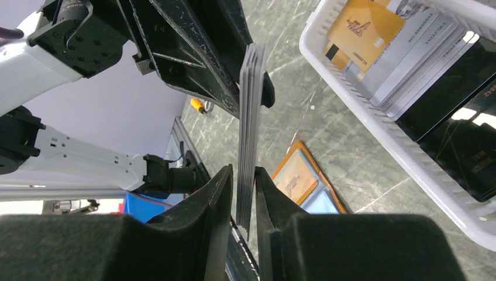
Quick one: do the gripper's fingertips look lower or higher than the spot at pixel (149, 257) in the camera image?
Higher.
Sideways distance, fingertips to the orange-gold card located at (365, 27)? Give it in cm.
Right: 12.2 cm.
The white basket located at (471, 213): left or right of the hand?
Right.
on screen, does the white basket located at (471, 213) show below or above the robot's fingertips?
Below.
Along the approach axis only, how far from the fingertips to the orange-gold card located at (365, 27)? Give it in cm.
About 17.3 cm.
